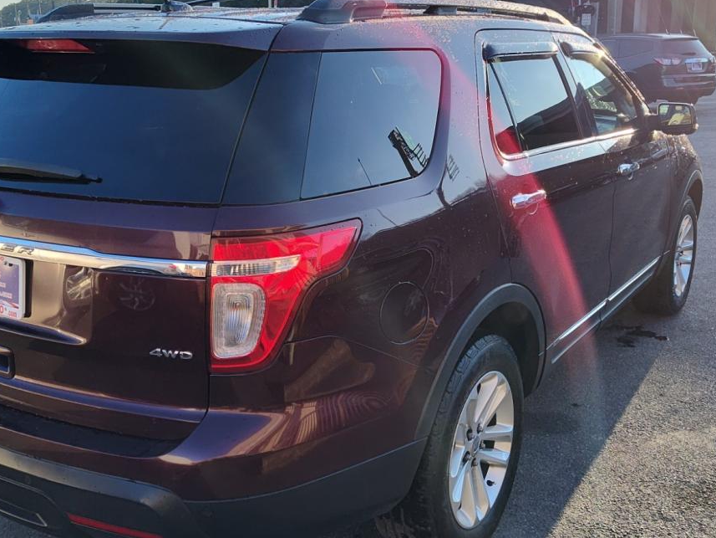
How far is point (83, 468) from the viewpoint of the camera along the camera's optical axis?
83.7 inches

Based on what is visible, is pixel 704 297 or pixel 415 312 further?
pixel 704 297

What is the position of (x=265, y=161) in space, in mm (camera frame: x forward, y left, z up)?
(2065, 239, 278)

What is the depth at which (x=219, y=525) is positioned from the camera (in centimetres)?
210

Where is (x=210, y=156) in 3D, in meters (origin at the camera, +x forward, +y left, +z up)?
(2.07, 0.38, 0.29)

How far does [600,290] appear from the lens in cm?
390

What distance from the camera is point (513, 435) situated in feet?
10.1

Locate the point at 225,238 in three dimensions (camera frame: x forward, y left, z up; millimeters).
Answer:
(1984, 326, 75)

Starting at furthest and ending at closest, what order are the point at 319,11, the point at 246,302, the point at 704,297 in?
the point at 704,297
the point at 319,11
the point at 246,302

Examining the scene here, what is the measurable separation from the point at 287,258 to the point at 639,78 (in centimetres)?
1855

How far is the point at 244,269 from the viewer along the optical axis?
2.00 metres

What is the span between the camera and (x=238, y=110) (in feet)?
6.96

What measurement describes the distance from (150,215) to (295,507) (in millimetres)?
862

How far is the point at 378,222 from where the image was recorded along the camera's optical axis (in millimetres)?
2237

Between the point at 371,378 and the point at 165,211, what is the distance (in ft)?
2.40

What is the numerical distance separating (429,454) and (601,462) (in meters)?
1.34

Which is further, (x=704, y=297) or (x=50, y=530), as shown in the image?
(x=704, y=297)

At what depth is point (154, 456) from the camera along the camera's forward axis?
206 centimetres

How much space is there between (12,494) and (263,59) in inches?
54.7

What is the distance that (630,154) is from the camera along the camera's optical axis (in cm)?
412

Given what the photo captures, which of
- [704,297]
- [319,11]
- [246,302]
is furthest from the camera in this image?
[704,297]

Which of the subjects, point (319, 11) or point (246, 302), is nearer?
point (246, 302)

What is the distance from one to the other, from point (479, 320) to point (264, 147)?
100 cm
